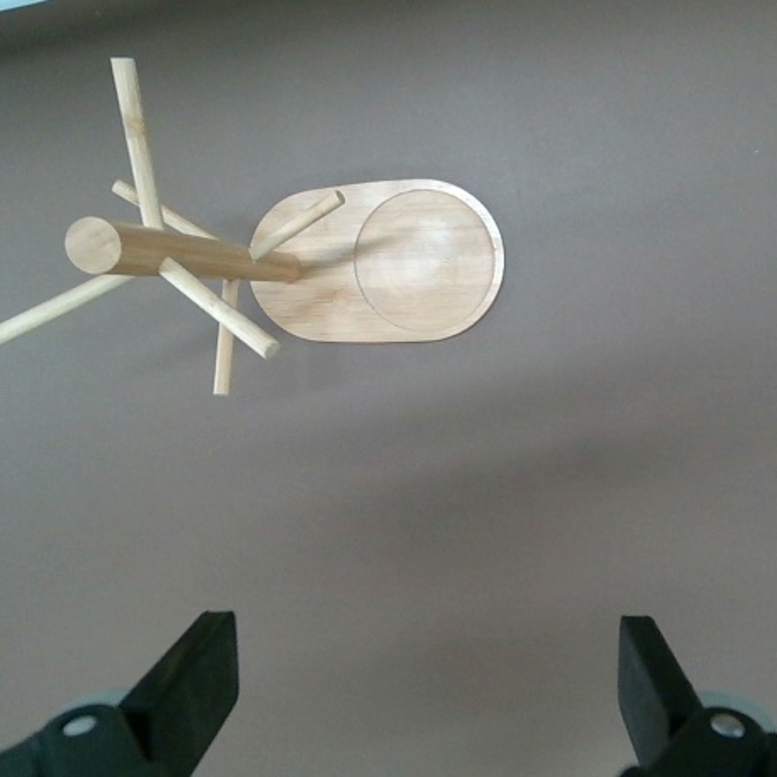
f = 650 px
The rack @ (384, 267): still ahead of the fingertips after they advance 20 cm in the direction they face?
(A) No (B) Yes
(B)
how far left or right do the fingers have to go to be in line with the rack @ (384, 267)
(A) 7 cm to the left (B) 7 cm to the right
(A)
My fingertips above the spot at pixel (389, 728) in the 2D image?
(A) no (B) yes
(B)
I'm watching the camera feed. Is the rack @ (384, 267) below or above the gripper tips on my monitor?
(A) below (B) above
(B)
